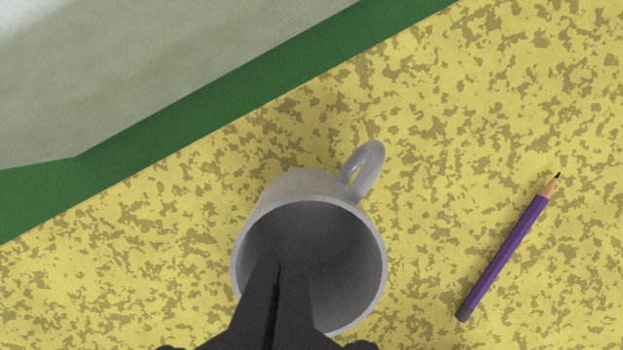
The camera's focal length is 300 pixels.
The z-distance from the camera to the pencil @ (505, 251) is 9.3 inches.
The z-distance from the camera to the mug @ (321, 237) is 9.2 inches.
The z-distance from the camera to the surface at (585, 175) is 9.2 inches.
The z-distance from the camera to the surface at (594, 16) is 8.3 inches.
